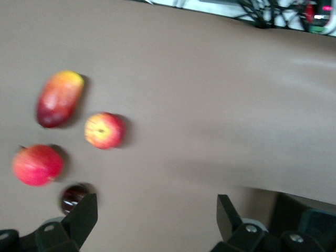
Determine whether the apple @ (105, 130) is narrower than 30 mm. (Y/N)
N
What's the span of the mango @ (59, 99) along its longest direction, in mm? No need to be exact. Just the number.
119
Roughly how far is the mango @ (59, 99) from the dark fruit @ (74, 195) in the actual scene, in mm? No need to be exact. Just the number.
184
How far is the dark fruit @ (74, 195) from me, looking through this camera, in mm? No need to be exact. Just the number.
385
If I'm looking through this camera, how far away is the mango @ (59, 99), in mm? No need to be exact. Just the number.
373
